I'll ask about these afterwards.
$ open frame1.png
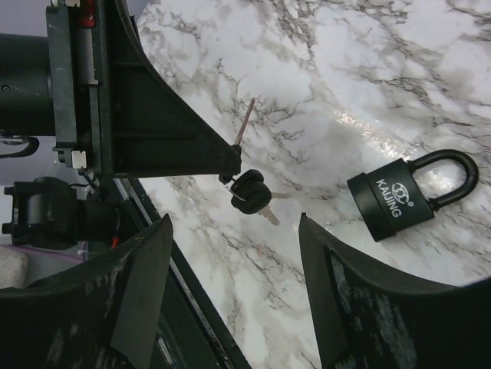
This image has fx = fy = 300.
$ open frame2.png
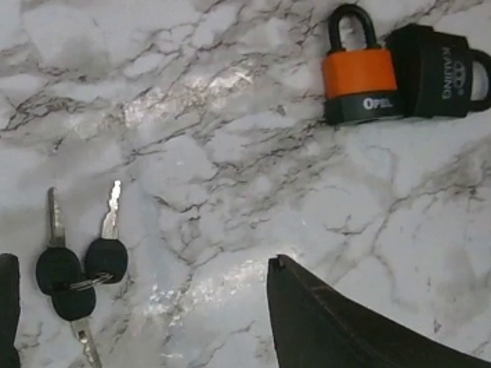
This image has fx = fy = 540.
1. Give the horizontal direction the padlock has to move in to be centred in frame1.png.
left
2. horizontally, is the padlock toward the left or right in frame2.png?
right
